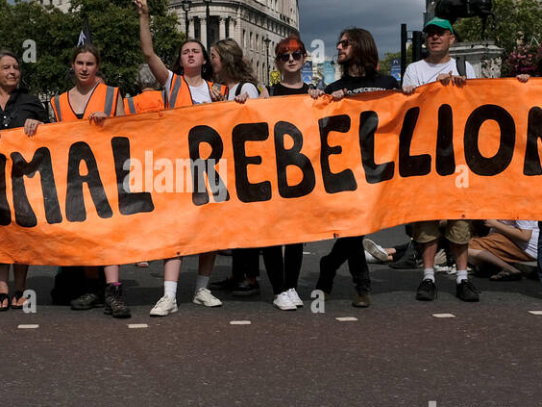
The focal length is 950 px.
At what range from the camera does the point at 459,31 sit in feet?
229

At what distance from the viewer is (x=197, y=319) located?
6969 millimetres

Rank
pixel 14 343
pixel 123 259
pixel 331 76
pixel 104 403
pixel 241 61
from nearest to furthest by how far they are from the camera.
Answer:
pixel 104 403 → pixel 14 343 → pixel 123 259 → pixel 241 61 → pixel 331 76

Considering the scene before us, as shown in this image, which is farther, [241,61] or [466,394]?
[241,61]

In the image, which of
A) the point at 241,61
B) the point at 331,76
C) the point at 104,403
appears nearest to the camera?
the point at 104,403

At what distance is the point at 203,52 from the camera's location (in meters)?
8.17

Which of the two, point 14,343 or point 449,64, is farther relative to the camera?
point 449,64

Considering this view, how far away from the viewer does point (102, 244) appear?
24.1 feet

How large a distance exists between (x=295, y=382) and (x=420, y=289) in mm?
3094

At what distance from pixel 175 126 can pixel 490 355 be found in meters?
3.12

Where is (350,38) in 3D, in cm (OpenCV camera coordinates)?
(64, -135, 790)

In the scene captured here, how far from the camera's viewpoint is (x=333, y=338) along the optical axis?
632 centimetres

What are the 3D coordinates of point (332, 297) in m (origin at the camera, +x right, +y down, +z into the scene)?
(0.52, 0.80, 8.14)

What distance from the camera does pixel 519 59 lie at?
8951mm

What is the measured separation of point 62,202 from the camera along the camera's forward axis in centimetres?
739

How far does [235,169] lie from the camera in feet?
24.9

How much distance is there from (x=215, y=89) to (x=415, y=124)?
174 centimetres

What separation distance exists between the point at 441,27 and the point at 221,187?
2.35m

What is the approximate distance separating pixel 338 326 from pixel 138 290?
2437 millimetres

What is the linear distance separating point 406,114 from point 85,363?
362 cm

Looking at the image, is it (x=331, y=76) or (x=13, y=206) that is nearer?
(x=13, y=206)

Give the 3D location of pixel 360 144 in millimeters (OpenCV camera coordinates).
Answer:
(713, -470, 7744)

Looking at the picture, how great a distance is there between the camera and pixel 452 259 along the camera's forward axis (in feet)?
32.6
